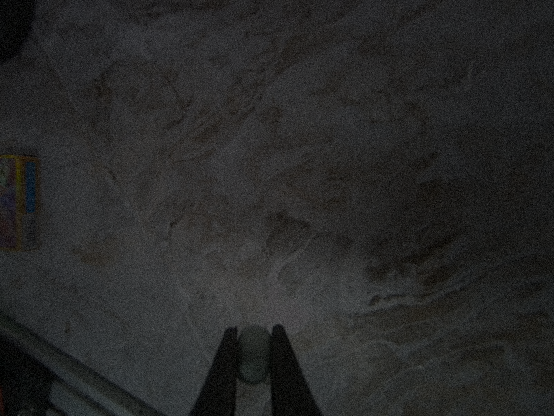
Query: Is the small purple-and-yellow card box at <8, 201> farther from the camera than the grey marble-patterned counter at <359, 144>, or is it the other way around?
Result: small purple-and-yellow card box
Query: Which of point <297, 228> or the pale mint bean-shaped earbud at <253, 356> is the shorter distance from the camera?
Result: pale mint bean-shaped earbud at <253, 356>
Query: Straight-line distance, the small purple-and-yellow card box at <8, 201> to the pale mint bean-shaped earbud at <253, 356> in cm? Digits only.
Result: 28.7
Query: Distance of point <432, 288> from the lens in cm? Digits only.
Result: 16.6
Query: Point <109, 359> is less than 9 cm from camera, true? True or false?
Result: false
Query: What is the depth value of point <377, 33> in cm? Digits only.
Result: 16.7
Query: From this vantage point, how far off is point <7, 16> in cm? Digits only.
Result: 20.3
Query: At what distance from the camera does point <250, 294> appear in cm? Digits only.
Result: 18.5
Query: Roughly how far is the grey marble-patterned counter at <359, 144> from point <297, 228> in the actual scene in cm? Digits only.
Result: 7.2
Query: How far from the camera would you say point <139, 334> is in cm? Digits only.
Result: 20.2
